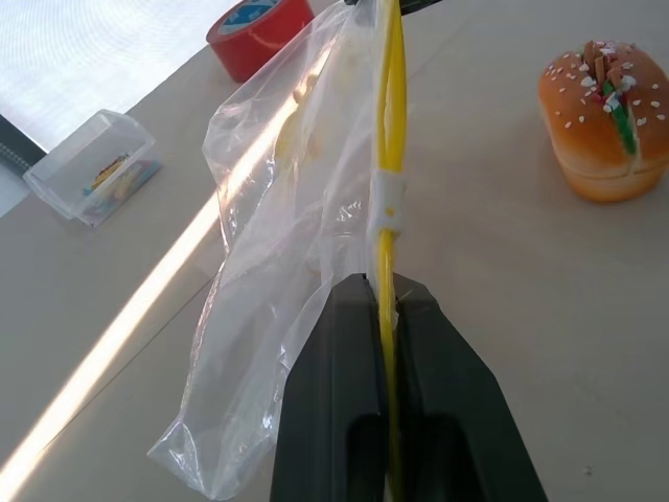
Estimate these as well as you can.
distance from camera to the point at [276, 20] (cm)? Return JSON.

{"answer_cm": 41.4}

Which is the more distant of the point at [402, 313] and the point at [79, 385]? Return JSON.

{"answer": "point at [79, 385]"}

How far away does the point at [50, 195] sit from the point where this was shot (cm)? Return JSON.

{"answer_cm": 38.9}

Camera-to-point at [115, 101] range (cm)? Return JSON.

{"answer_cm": 75.2}

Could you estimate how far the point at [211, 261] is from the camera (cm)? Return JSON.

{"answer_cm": 28.2}

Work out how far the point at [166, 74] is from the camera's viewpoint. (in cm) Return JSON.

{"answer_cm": 78.5}

